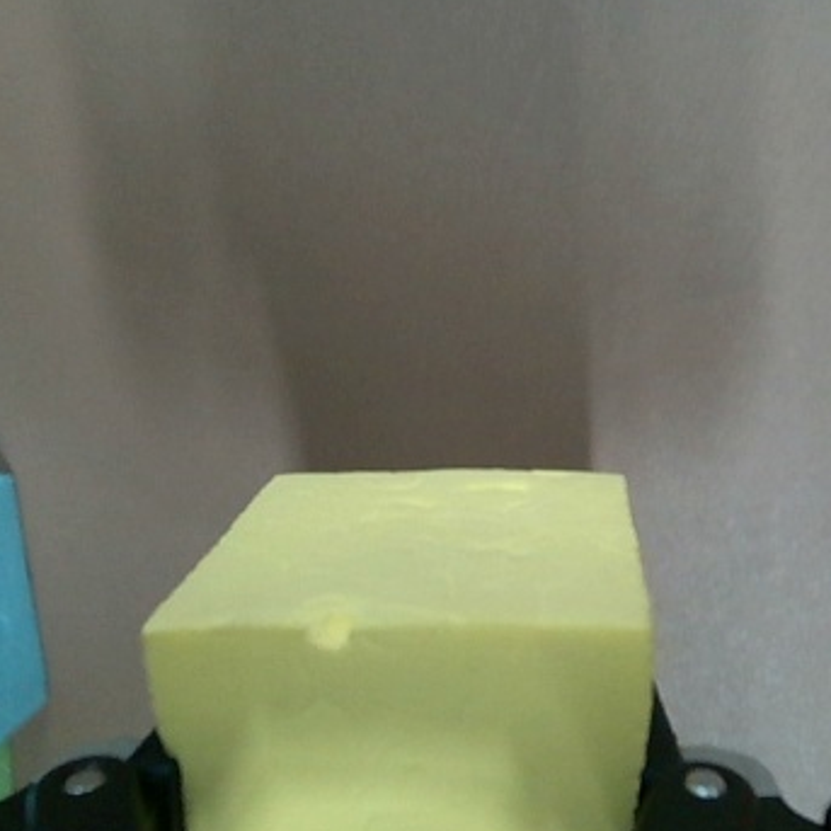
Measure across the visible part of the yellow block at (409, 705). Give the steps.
True size ≈ 6.1 cm
Edges: (156, 705), (648, 705)
Size in the image = 648 − 156 = 492 px
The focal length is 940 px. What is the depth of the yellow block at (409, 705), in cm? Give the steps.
Distance = focal length × true size / size in the image = 940 × 6.1 / 492 = 11.7 cm
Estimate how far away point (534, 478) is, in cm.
16.2
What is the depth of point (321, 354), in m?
0.213
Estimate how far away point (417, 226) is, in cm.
20.5
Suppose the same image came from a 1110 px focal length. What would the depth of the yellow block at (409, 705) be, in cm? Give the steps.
Distance = focal length × true size / size in the image = 1110 × 6.1 / 492 = 13.8 cm
